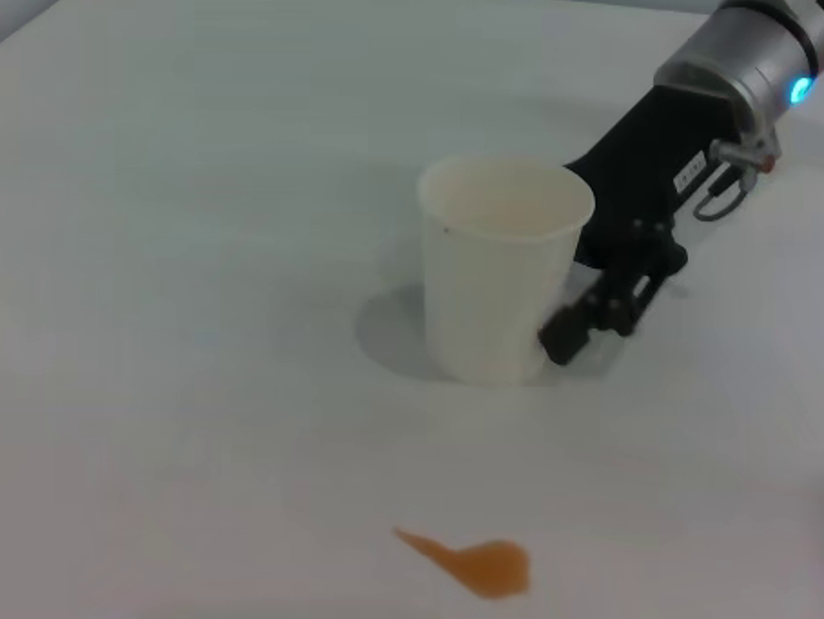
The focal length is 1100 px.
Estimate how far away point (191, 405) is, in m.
0.447
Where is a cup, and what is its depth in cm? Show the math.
Position in the image: (501, 267)
Edges: (504, 157), (516, 384)
Apparent size = sqrt((516 - 504)^2 + (384 - 157)^2) = 227 px
Physical size: about 9.6 cm
Distance from the camera = focal length * physical size / apparent size = 1100 * 9.6 / 227 = 46.5 cm
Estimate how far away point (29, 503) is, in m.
0.398
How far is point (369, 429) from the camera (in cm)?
43.9
